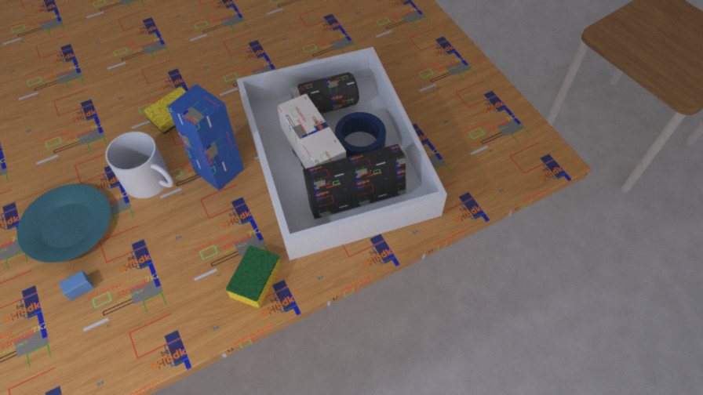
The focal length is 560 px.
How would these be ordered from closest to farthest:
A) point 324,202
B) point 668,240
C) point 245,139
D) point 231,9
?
point 324,202
point 245,139
point 231,9
point 668,240

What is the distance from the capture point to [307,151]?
1035 millimetres

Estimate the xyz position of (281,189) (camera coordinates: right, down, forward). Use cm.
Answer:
(-13.8, -1.6, 110.3)

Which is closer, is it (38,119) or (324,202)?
(324,202)

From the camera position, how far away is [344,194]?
40.86 inches

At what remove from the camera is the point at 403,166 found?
1037 mm

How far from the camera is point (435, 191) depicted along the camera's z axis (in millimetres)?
1031

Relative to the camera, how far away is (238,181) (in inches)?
43.99

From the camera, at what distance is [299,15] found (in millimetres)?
1381

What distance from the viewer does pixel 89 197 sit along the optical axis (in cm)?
108.6

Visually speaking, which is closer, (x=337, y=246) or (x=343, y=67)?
(x=337, y=246)

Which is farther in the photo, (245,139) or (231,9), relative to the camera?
(231,9)

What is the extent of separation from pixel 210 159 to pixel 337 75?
0.33 meters

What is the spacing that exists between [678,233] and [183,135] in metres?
1.74

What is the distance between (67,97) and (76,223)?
34.1cm

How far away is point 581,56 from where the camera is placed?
1902 millimetres

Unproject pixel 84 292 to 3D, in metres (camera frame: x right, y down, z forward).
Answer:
(-0.470, 0.168, 0.988)

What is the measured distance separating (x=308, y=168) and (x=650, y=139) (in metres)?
1.71

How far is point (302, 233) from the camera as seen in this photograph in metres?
0.97

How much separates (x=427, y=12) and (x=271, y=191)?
0.67m

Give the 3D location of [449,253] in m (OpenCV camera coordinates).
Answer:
(0.335, 0.192, 1.925)

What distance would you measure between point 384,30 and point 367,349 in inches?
37.88

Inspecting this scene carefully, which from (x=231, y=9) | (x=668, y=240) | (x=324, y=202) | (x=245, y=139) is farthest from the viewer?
(x=668, y=240)
